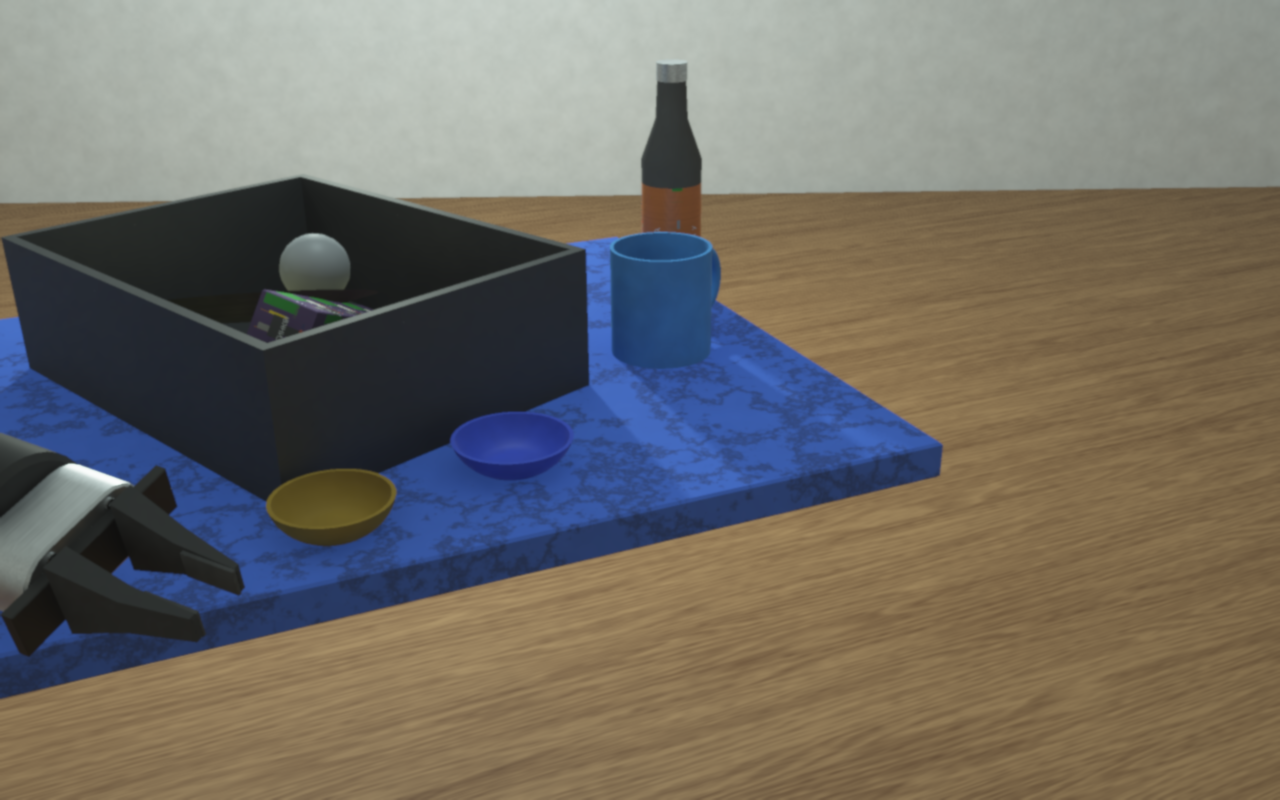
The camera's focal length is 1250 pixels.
please estimate depth for the ball at pixel 314,264
Reply in plain English.
Maybe 1008 millimeters.
Find which of the bottle at pixel 671,159 and point 355,443 lies farther from the camera. Reply in plain English.
The bottle at pixel 671,159 lies farther out.
depth of point 445,349
Reply in plain English.
I'd say 933 millimeters.
Kindly provide the distance between the bottle at pixel 671,159 and the bowl at pixel 332,506. Reply in plain English.
Straight line: 523 millimeters.
